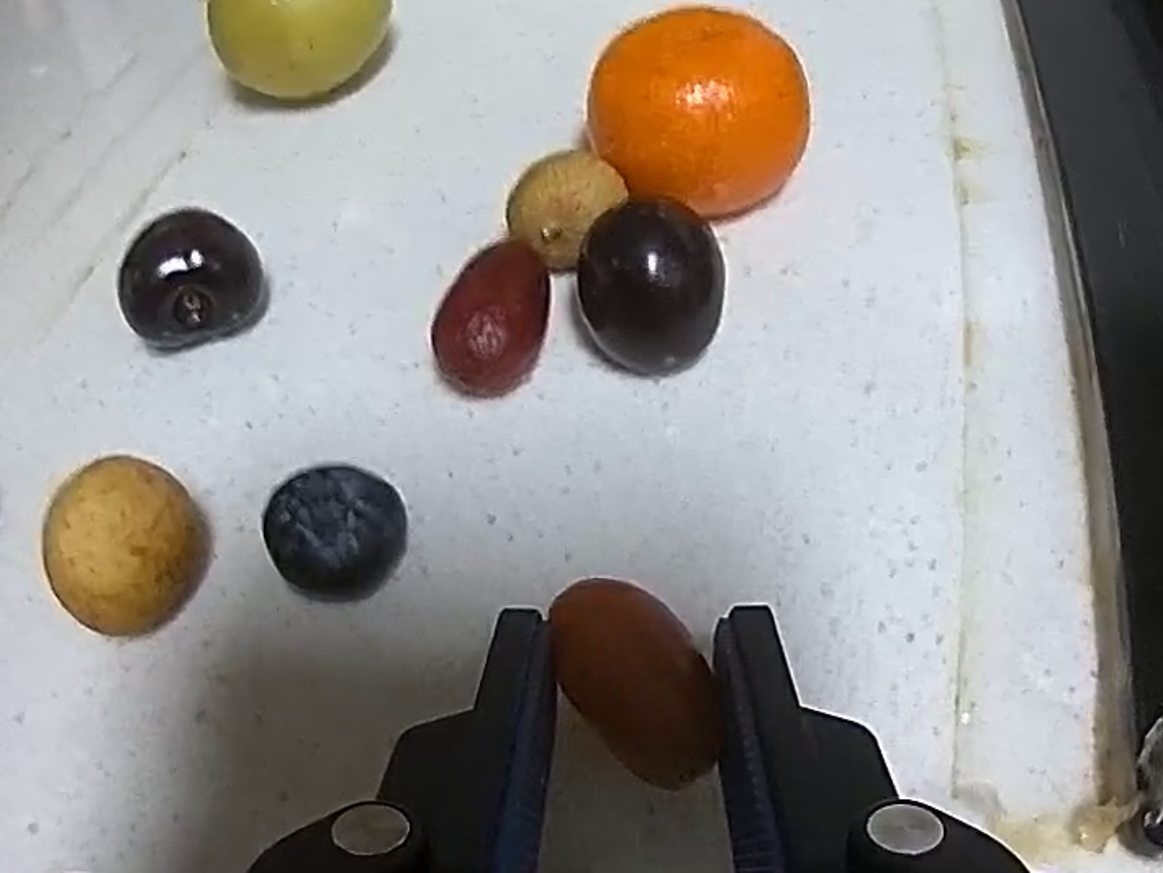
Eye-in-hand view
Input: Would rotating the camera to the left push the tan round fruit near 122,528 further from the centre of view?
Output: no
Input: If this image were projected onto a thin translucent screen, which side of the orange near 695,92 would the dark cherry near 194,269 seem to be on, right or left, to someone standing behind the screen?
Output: right
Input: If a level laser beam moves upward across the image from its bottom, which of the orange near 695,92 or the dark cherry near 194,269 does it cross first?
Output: the dark cherry
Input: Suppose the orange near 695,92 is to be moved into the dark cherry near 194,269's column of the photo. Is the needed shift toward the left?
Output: yes
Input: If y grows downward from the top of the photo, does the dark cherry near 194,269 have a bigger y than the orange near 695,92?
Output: yes
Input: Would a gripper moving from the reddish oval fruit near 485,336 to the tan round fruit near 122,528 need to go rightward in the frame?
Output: no
